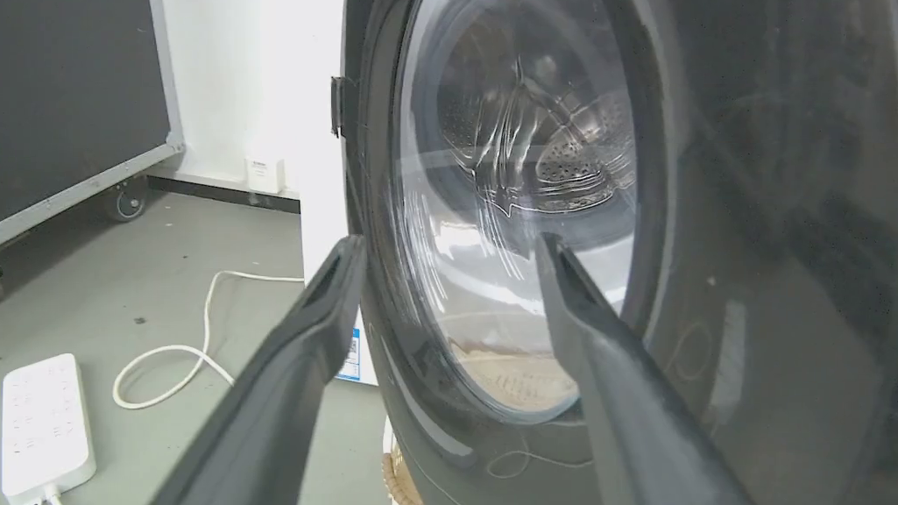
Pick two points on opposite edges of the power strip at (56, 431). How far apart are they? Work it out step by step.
Physical size ≈ 10.7 cm
Edges: (2, 441), (87, 426)
Size in the image = √((87 - 2)² + (441 - 426)²) = 86 px
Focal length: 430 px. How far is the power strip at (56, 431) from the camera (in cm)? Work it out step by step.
Depth = focal length · physical size / size in the image = 430 · 10.7 / 86 = 53.5 cm
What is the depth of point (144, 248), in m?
1.00
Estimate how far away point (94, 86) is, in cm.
86.2
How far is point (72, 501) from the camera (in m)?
0.51
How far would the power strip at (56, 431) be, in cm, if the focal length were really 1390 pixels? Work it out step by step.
Depth = focal length · physical size / size in the image = 1390 · 10.7 / 86 = 172.9 cm
